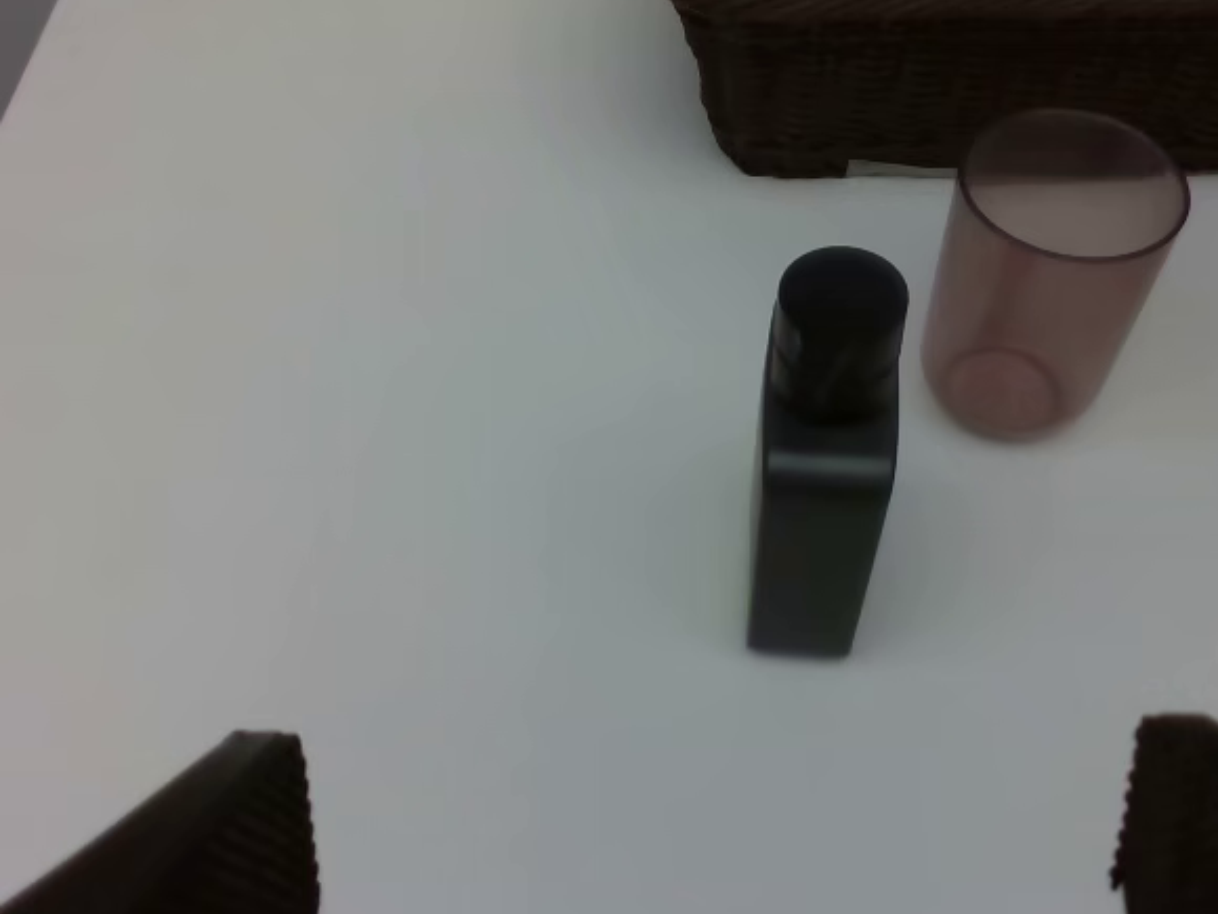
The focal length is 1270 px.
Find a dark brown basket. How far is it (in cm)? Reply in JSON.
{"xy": [843, 51], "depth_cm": 44.5}
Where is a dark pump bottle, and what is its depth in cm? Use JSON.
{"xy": [828, 393], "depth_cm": 30.7}
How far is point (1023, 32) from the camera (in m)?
0.44
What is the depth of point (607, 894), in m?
0.34
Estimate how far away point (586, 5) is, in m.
0.57
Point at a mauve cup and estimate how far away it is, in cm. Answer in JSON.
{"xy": [1072, 209], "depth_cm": 40.1}
